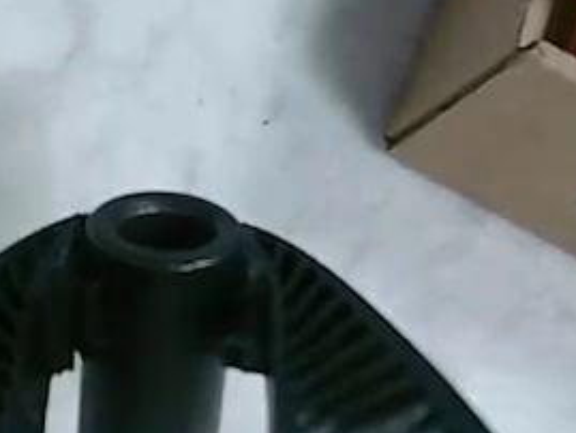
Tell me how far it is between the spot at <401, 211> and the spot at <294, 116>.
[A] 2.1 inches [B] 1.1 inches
B
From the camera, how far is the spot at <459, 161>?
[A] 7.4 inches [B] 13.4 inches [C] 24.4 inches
A
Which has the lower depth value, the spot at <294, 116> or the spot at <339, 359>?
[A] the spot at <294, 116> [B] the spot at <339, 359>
B
